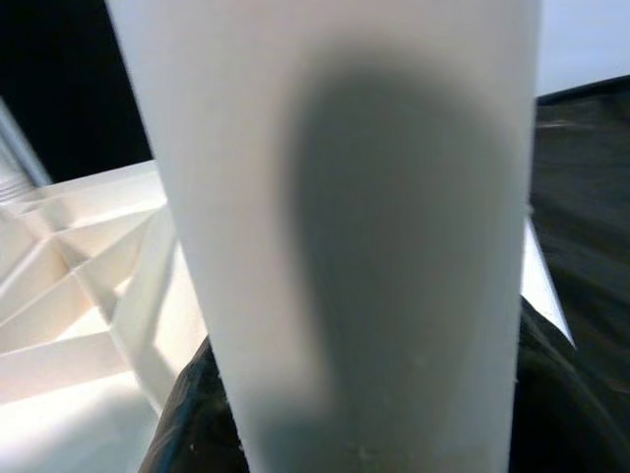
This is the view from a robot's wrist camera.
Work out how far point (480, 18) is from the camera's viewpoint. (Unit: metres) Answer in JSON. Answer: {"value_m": 0.040}
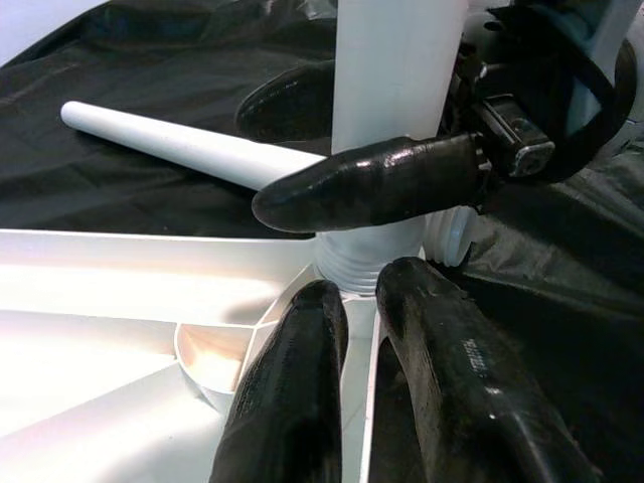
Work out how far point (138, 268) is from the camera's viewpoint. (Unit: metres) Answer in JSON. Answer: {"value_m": 0.237}
